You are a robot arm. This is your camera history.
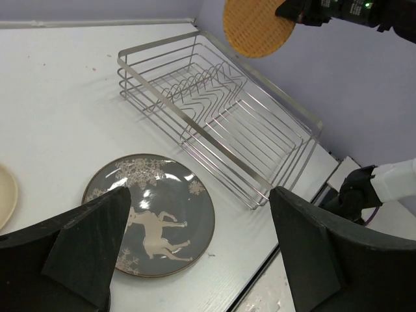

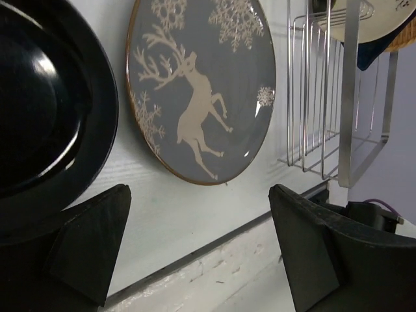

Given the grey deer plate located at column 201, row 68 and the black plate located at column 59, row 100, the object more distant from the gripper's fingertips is the grey deer plate.
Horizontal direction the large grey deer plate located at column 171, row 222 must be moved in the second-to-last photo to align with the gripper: right.
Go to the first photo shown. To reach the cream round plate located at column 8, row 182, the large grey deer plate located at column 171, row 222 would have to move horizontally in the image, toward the left.
